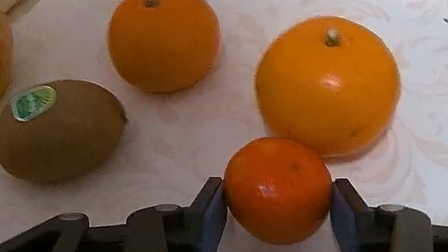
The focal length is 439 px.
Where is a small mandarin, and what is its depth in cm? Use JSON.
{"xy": [277, 189], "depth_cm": 12.7}
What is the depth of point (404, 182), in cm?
17.5
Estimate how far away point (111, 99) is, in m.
0.188
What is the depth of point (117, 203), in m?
0.176
